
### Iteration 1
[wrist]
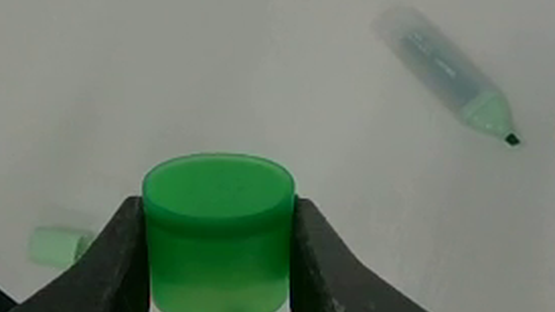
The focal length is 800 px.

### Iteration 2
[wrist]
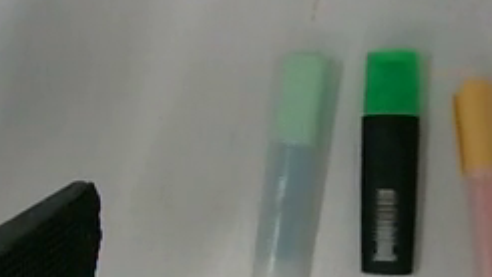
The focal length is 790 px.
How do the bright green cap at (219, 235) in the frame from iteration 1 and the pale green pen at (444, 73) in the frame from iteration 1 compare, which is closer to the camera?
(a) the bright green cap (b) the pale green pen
(a) the bright green cap

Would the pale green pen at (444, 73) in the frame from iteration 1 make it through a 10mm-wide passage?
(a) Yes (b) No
(b) No

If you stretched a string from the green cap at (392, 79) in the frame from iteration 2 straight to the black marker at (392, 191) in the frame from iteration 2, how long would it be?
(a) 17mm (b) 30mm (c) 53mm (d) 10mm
(c) 53mm

